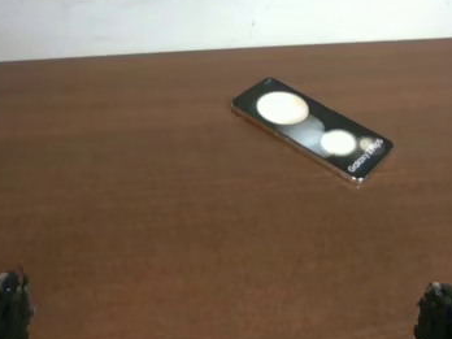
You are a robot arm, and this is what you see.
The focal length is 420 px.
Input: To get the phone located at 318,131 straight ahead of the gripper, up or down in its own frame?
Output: down
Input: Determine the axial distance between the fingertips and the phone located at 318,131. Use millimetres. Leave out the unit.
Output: 329
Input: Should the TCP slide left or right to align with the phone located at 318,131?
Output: right
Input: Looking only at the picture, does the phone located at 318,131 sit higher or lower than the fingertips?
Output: higher
